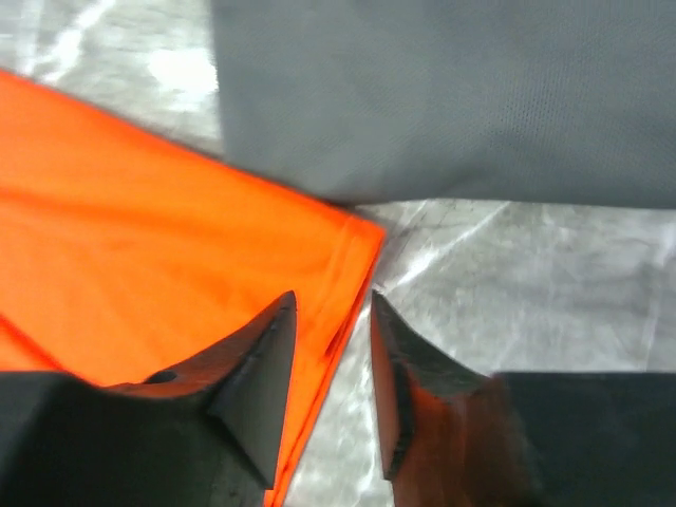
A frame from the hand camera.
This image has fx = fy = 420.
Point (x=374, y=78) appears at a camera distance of 16.3 cm.
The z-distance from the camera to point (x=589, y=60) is 13.9 cm.
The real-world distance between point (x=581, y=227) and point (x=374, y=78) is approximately 10.9 cm.
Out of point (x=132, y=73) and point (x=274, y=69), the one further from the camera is point (x=132, y=73).
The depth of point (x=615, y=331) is 18.7 cm.
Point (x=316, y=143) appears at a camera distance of 18.4 cm.
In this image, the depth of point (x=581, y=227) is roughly 18.0 cm.
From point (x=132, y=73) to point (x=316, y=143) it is 11.7 cm.
